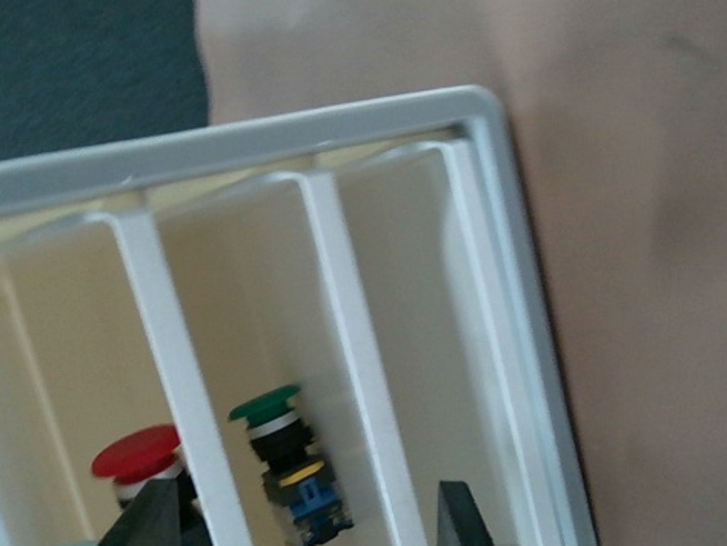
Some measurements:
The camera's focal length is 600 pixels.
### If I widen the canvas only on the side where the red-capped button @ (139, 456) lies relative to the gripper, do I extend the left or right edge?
Left

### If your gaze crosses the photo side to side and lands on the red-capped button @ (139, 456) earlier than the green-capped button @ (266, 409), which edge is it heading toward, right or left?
Right

